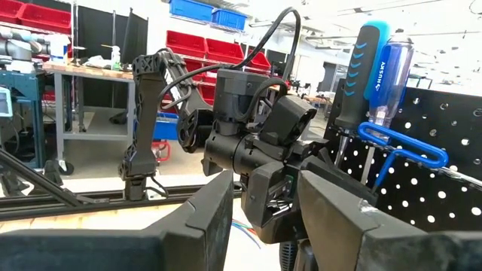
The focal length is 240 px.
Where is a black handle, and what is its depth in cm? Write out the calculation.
Pixel: (350, 117)
Opposite edges: (346, 129), (374, 25)
Span in pixels = sqrt((374 - 346)^2 + (129 - 25)^2) = 108 px
True span ≈ 11.2 cm
Depth = focal length * true span / span in pixels = 240 * 11.2 / 108 = 24.9 cm
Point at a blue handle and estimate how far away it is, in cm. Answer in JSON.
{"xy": [432, 164], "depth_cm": 20.0}
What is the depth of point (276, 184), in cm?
23.1
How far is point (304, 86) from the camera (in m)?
3.480
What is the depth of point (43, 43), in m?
1.995
